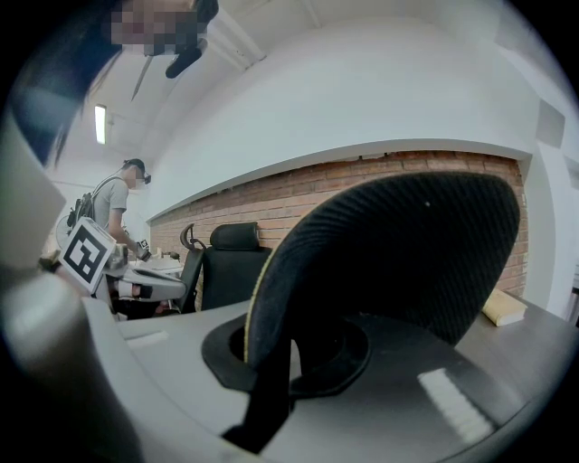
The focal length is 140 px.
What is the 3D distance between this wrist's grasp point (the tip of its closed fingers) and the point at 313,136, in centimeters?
63.4

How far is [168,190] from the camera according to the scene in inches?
57.35

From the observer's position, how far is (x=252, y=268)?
703mm

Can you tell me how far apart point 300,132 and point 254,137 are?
30.6cm

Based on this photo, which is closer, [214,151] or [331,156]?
[331,156]

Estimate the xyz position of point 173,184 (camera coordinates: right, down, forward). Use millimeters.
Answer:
(-1520, -548, 1364)

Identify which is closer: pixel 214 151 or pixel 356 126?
pixel 356 126

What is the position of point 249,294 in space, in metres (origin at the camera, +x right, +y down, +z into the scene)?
(-0.229, 0.350, 0.657)

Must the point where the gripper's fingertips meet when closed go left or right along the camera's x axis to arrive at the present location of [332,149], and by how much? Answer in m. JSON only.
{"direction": "right", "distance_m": 0.169}

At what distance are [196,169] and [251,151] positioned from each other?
28.73 inches

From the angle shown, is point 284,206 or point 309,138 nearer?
point 309,138

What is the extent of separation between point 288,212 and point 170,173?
2011 millimetres

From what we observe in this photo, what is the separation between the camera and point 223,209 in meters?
1.008

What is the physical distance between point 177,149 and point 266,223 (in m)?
1.955

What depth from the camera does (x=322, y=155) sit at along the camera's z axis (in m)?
0.545

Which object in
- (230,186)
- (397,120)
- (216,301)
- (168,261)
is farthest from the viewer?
(168,261)

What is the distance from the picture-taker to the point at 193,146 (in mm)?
1150

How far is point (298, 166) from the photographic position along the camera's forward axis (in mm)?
652

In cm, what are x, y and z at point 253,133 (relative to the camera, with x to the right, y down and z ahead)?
(-23.3, -56.7, 70.4)

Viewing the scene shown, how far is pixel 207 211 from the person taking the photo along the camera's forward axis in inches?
44.01

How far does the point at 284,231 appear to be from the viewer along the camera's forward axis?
2.436ft

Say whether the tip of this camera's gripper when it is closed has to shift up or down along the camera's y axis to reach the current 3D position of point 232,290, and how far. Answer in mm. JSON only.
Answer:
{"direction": "down", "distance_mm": 298}

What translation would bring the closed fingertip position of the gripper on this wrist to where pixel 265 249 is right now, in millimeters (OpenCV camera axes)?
(-142, 63, 623)

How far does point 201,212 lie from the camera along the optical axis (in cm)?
117.5

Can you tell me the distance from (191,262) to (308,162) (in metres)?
0.970

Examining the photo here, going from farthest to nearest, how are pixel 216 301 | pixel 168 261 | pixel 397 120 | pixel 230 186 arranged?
pixel 168 261, pixel 230 186, pixel 216 301, pixel 397 120

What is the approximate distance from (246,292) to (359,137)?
0.888m
